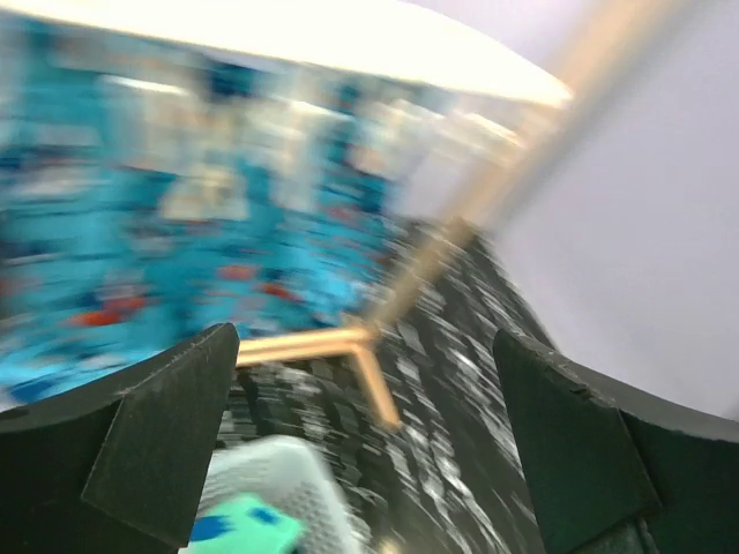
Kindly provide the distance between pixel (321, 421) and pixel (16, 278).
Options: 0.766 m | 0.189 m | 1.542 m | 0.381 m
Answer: 0.381 m
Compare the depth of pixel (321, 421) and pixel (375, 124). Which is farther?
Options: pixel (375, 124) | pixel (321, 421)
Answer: pixel (321, 421)
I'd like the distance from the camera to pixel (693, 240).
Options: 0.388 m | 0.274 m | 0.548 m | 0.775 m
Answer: 0.775 m
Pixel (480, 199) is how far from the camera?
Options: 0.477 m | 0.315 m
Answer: 0.477 m
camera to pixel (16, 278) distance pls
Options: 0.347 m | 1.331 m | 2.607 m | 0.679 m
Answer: 0.347 m
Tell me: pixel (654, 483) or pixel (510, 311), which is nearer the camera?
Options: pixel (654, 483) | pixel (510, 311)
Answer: pixel (654, 483)
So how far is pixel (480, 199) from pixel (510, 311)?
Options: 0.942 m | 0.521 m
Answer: 0.521 m
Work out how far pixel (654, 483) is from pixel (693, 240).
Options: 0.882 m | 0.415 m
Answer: 0.882 m
